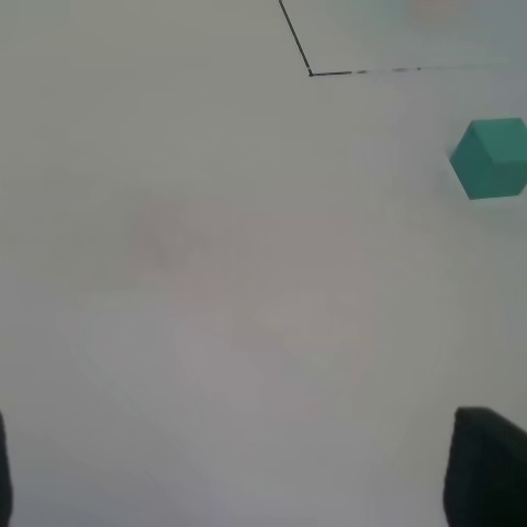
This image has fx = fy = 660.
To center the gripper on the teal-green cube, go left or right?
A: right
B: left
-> A: right
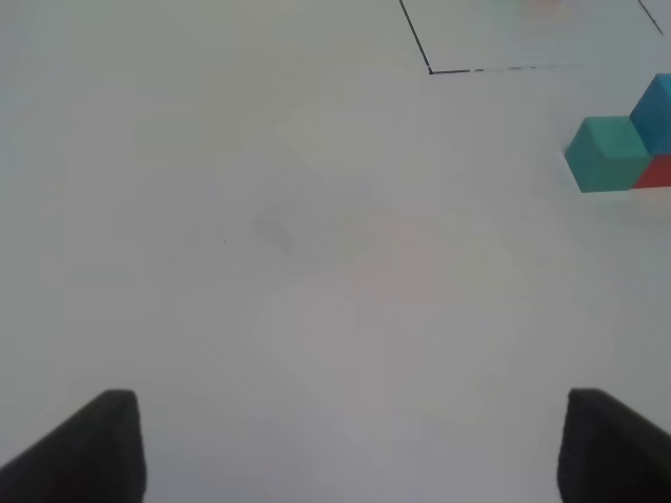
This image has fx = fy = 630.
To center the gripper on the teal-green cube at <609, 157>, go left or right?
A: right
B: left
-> A: right
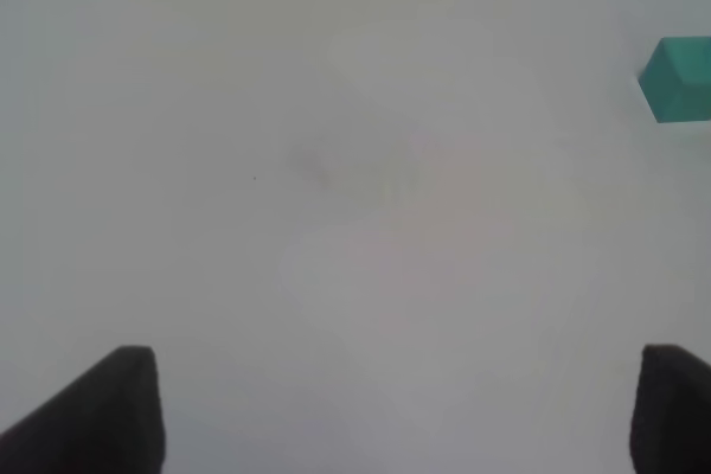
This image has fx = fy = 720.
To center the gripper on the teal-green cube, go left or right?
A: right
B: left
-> A: right
